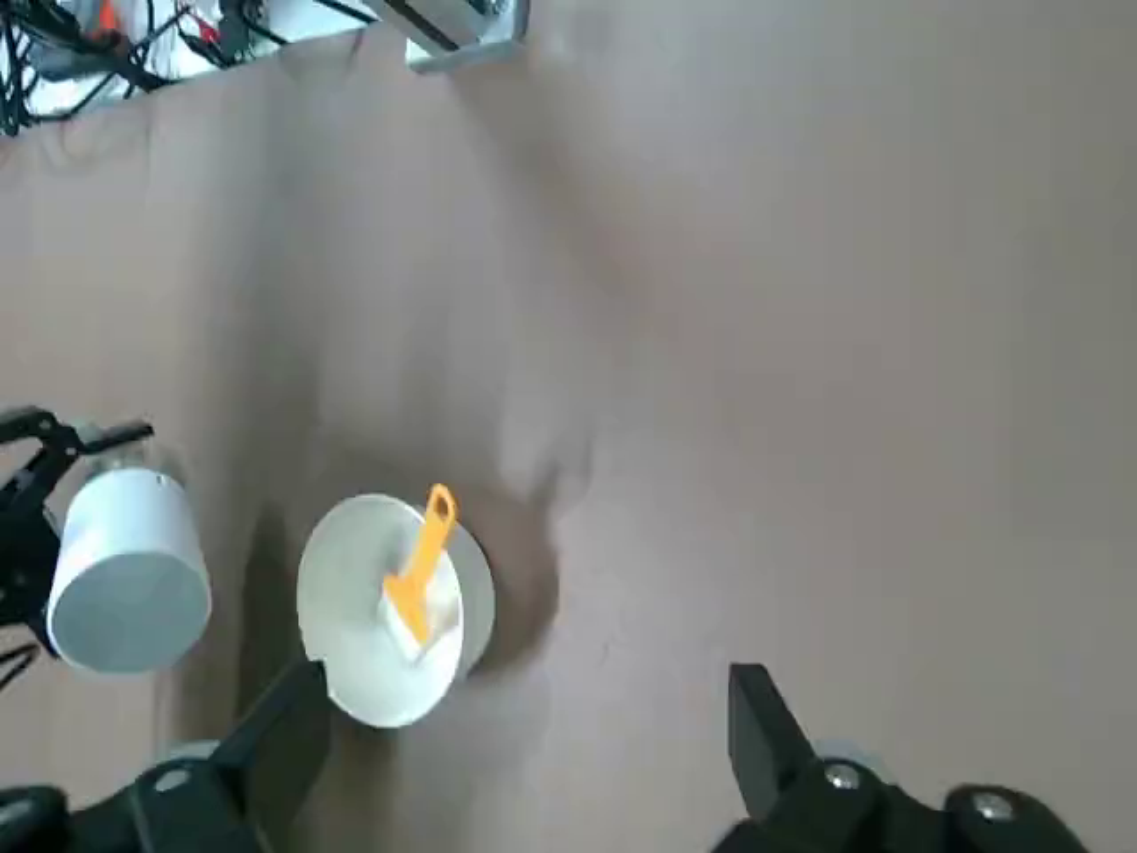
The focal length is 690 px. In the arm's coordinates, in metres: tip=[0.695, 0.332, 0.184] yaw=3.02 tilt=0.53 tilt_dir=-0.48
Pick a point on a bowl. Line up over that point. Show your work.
Bowl: at (381, 624)
Going straight down, the gripper lands at: (744, 568)
Offset right in the image ≈ -0.216 m
Offset up in the image ≈ -0.045 m
Image right, in the arm's axes = (cos(yaw), sin(yaw)) = (cos(3.02), sin(3.02)) = (-0.993, 0.121)
Image up, in the arm's axes = (-sin(yaw), cos(yaw)) = (-0.121, -0.993)
Move = offset right × image right + offset up × image up = -0.216 × (-0.993, 0.121) + (-0.045) × (-0.121, -0.993) = (0.220, 0.019) m
Goal = tip + move = (0.695, 0.332) + (0.220, 0.019) = (0.915, 0.351) m
Distance to move = √(0.220² + 0.019²) = 0.221 m
Lined up already (within 0.02 m)? 0.221 ≥ 0.02, so no
